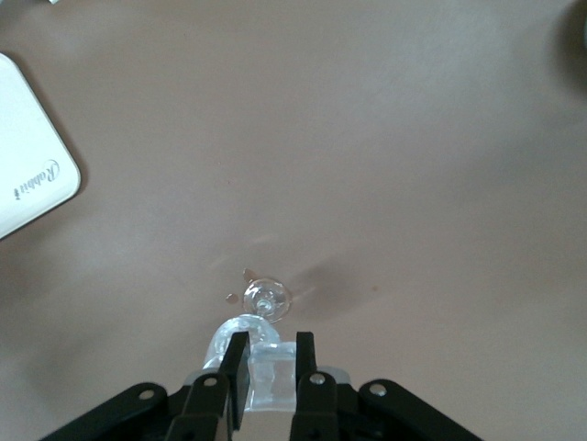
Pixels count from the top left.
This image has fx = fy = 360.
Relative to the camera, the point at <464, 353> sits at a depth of 0.51 meters.
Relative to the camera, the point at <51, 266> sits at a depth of 0.54 meters.
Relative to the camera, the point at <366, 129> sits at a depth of 0.47 meters.
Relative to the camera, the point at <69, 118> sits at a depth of 0.50 meters.
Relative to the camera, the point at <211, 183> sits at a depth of 0.50 meters.
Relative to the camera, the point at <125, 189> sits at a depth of 0.51 meters.
